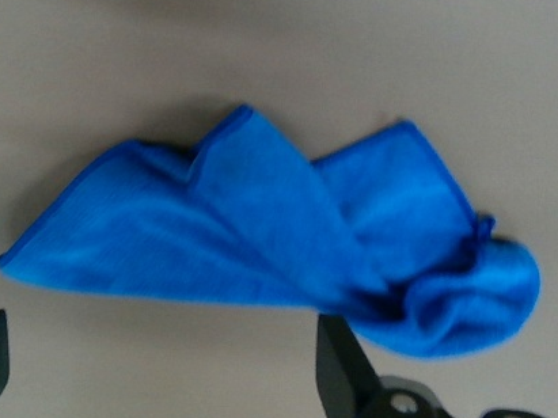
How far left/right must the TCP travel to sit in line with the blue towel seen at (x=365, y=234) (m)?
0.112 m right
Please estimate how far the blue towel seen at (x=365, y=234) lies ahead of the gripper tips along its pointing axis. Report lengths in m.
around 0.152 m
